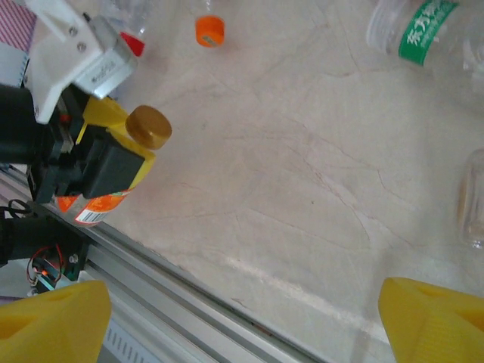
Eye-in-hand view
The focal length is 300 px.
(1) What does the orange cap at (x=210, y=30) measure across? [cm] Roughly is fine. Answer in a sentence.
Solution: The orange cap at (x=210, y=30) is roughly 3 centimetres across.
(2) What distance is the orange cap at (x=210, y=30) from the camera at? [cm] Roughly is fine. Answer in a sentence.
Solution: From the lens, the orange cap at (x=210, y=30) is about 30 centimetres away.
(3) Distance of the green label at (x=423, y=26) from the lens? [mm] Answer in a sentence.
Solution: The range from the camera to the green label at (x=423, y=26) is 189 millimetres.
